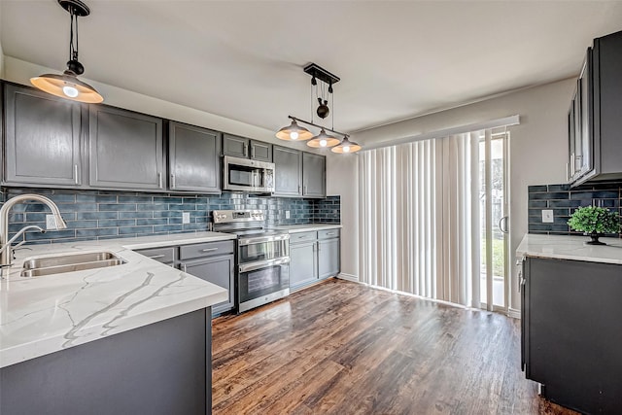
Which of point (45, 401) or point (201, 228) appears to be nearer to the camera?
point (45, 401)

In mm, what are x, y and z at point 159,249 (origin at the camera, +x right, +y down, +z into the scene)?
(-1366, 378, 2447)

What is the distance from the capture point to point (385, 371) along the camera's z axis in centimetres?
196

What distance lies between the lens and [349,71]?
2.35 metres

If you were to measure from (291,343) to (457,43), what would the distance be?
8.86ft

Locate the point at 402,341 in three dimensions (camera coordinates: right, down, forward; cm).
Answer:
(81, 118, 238)

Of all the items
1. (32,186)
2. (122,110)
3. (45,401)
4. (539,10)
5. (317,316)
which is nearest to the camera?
(45,401)

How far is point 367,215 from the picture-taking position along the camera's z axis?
4.05 m

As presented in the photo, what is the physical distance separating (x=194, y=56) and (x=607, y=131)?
9.02 feet

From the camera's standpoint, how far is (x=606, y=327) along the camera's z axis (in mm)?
1469

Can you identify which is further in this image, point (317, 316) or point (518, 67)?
point (317, 316)

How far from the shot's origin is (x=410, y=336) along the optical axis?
246 cm

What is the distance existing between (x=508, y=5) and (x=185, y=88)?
104 inches

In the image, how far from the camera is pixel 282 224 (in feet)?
14.3

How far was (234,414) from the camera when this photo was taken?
1564 mm

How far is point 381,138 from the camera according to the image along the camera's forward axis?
3906 mm

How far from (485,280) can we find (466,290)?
227 millimetres

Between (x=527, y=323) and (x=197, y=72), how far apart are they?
3.12 metres

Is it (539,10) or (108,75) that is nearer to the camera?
(539,10)

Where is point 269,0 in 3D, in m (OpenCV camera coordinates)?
(-0.24, -1.18, 1.54)

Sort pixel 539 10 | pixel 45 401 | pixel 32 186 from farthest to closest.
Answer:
pixel 32 186 → pixel 539 10 → pixel 45 401

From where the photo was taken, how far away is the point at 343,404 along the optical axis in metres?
1.64

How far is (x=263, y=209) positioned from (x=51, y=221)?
7.54ft
